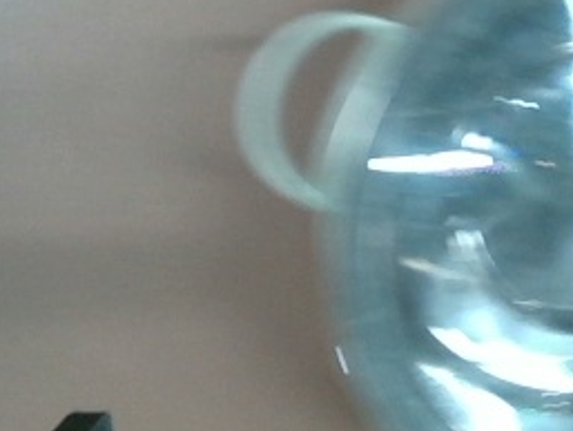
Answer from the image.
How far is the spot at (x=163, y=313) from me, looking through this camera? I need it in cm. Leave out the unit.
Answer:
44.5
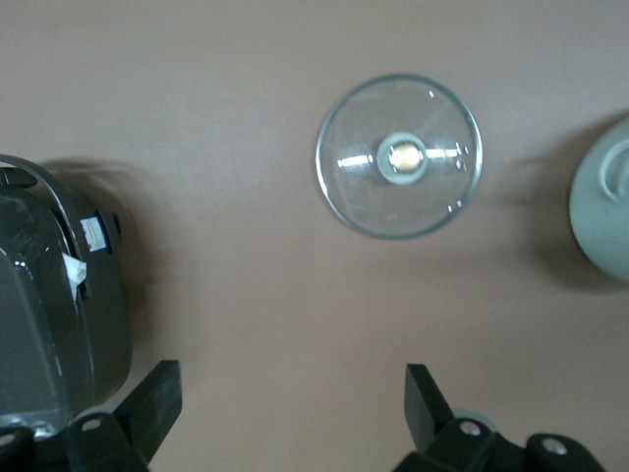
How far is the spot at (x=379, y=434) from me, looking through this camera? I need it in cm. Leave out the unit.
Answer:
63.6
